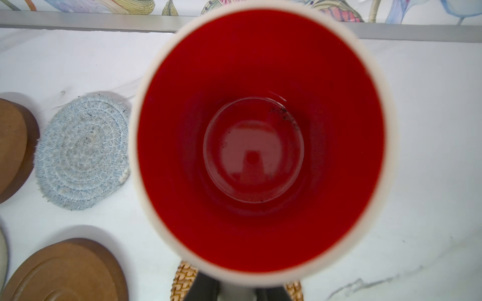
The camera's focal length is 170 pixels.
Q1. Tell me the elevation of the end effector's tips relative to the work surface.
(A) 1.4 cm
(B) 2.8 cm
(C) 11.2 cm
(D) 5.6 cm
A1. D

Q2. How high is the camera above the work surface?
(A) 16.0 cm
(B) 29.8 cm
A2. A

